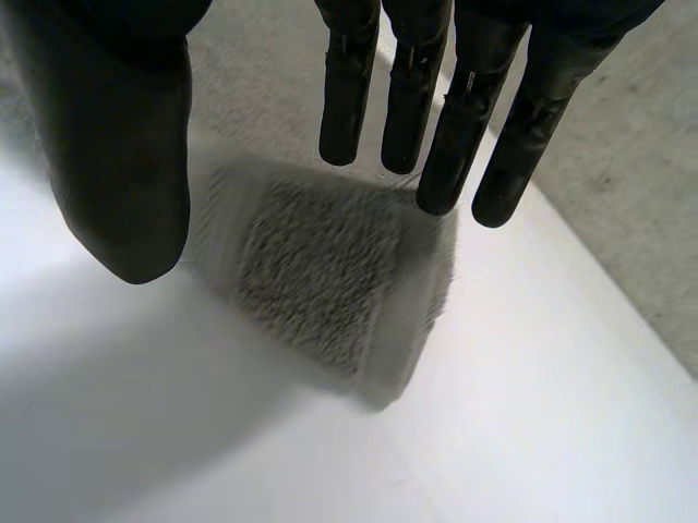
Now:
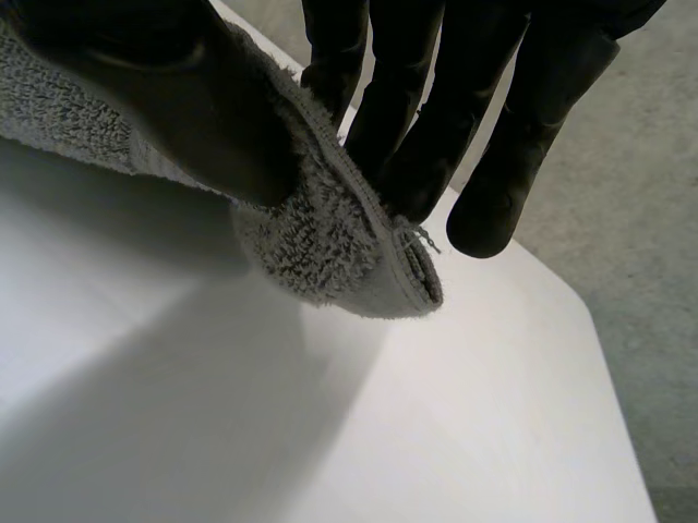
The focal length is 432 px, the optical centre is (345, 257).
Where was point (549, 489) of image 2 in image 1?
out of view
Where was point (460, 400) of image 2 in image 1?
out of view
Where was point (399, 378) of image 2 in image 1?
out of view
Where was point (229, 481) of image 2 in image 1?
out of view
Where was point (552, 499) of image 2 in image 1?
out of view
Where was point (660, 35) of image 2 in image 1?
out of view
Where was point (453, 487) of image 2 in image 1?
out of view
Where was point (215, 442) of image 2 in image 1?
out of view
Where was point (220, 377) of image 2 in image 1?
out of view
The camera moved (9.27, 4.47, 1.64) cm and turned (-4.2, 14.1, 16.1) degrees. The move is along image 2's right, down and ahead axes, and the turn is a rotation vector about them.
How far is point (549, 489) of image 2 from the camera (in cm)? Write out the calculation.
Match in image 1: out of view, so can't triangulate
Estimated depth ≈ 26.5 cm
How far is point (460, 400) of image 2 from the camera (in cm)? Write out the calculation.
Match in image 1: out of view, so can't triangulate
Estimated depth ≈ 27.5 cm
